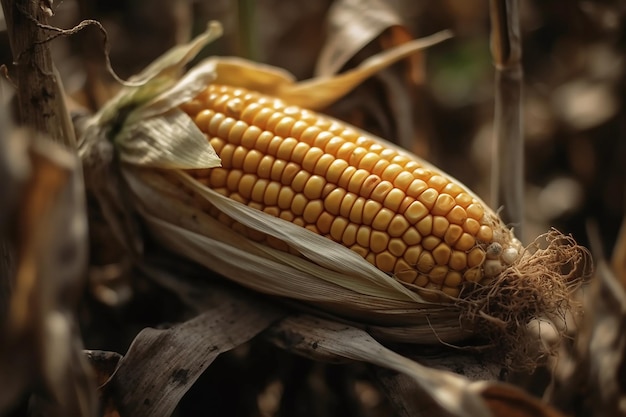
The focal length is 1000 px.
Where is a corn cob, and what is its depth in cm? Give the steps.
Position in the image: (347, 190)
Opposite edges: (182, 106), (506, 265)
Size in the image = sqrt((506 - 182)^2 + (265 - 106)^2) = 361 px
Actual size ≈ 16.0 cm
Depth = focal length * actual size / size in the image = 1000 * 16.0 / 361 = 44.3 cm
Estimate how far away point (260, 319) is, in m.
0.46
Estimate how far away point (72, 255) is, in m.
0.34
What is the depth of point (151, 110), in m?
0.48
